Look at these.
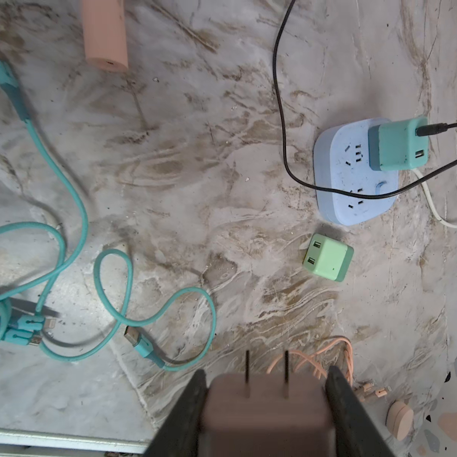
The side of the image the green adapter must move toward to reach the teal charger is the right.
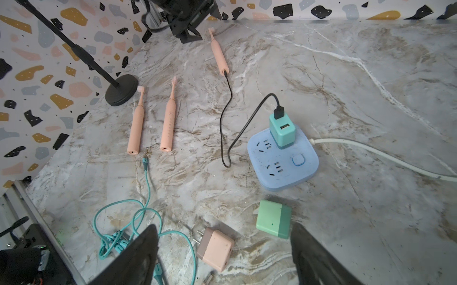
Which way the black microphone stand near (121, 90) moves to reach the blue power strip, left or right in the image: right.
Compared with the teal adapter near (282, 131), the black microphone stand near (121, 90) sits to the left in the photo.
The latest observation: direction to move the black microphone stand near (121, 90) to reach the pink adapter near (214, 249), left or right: right
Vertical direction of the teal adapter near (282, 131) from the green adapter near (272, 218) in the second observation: up
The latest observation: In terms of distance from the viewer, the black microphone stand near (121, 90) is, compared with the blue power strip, farther.
